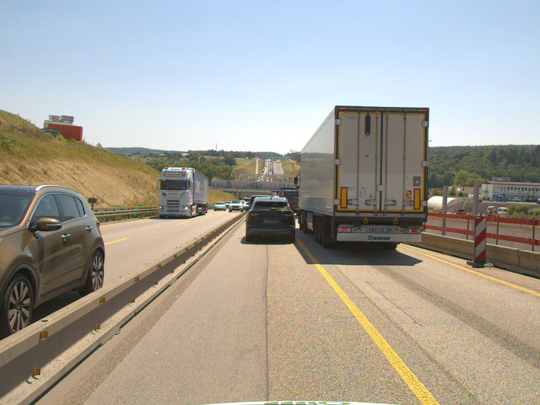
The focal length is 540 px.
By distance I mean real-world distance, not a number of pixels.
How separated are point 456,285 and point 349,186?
5.05 metres

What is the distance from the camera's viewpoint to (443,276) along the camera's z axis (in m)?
11.2

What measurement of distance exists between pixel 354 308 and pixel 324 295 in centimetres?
114

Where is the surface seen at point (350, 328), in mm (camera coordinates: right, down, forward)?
(955, 1418, 6431)

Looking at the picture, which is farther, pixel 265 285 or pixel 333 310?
pixel 265 285

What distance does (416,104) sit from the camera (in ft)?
47.7

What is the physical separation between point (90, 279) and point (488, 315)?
18.7ft

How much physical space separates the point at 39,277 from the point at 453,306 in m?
5.64

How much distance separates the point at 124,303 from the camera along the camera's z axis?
22.1 ft

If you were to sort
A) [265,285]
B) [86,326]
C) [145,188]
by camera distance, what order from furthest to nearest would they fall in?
[145,188], [265,285], [86,326]

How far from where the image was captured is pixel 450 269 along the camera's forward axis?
40.6ft

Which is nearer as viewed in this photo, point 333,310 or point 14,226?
point 14,226

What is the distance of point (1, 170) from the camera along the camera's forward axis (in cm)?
3582

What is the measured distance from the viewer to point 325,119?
17352 millimetres

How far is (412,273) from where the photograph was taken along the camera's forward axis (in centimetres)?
1156

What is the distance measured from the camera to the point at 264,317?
7.26m

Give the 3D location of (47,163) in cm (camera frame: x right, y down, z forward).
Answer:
(-1983, -329, 4874)

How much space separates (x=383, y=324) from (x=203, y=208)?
161 feet

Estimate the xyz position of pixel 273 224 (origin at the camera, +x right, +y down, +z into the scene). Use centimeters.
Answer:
(12, 73, 1888)

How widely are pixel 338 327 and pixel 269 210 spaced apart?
12.5 meters

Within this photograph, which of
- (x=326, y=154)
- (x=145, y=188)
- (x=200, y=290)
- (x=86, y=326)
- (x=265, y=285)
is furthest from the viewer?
(x=145, y=188)

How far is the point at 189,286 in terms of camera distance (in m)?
9.59

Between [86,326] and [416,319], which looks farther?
[416,319]
